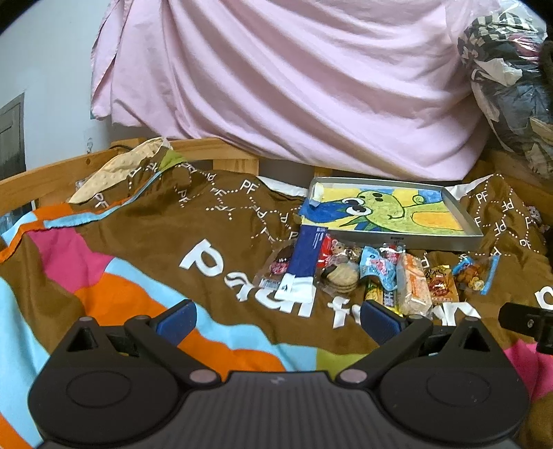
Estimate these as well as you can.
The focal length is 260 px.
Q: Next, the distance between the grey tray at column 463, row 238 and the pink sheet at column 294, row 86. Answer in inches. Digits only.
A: 19.4
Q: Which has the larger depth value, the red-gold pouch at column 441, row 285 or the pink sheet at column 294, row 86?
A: pink sheet
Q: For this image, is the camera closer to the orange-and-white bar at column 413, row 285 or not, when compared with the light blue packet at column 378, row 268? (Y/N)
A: Y
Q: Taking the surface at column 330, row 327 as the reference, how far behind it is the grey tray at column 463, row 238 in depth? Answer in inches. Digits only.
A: 4.2
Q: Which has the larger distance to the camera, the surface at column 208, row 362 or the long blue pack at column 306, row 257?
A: long blue pack at column 306, row 257
